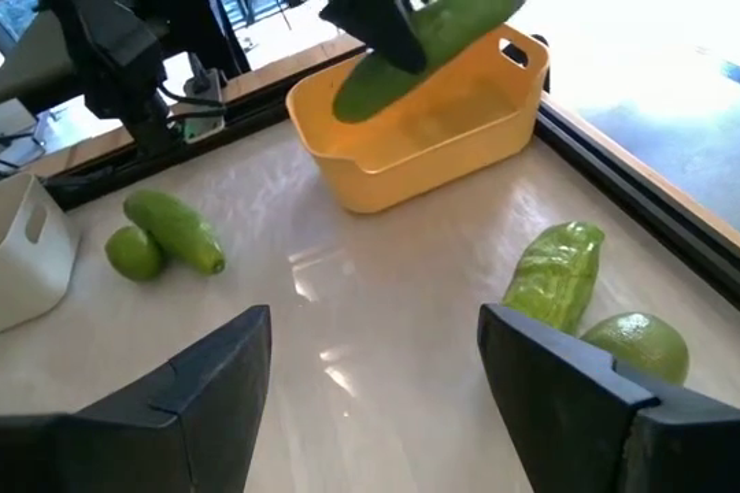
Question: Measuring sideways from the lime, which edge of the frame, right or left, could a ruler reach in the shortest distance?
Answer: right

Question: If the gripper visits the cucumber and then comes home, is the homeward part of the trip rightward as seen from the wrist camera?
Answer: no

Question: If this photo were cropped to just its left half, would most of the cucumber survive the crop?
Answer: no

